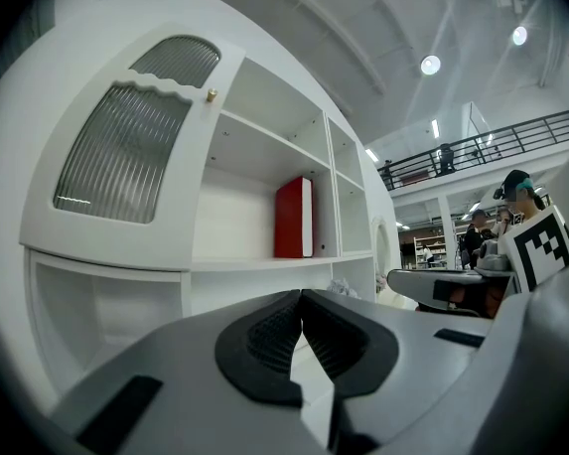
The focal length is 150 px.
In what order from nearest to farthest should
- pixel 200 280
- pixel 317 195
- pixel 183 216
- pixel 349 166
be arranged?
pixel 183 216
pixel 200 280
pixel 317 195
pixel 349 166

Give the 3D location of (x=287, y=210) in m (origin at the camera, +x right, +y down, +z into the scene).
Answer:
(0.010, -0.062, 0.535)

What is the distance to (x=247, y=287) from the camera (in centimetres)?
50.4

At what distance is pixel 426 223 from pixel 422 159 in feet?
10.120

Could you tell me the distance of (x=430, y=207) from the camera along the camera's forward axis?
3537 mm

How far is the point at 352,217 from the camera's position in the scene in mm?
718

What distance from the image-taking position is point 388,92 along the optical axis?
8.404 ft

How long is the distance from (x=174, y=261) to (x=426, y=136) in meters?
6.143

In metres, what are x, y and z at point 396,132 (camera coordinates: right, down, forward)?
(3.449, -2.945, 3.411)

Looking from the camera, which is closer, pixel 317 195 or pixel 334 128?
pixel 317 195

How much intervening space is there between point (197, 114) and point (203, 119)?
0.016 m

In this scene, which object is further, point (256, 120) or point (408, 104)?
point (408, 104)

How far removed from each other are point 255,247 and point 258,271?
0.289 feet

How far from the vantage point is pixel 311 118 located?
1.939 ft

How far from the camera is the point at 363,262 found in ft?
2.150

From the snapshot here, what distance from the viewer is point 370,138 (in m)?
3.838

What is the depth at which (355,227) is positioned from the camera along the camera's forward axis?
0.699 metres

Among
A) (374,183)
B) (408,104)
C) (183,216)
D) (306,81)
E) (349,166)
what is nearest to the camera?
(183,216)

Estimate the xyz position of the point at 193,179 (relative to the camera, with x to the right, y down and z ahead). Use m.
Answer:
(-0.150, -0.076, 0.219)

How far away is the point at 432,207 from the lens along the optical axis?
348.9 centimetres

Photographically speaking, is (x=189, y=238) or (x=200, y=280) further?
(x=200, y=280)

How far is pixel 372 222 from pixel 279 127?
3.729 feet

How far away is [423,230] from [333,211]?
779.8cm
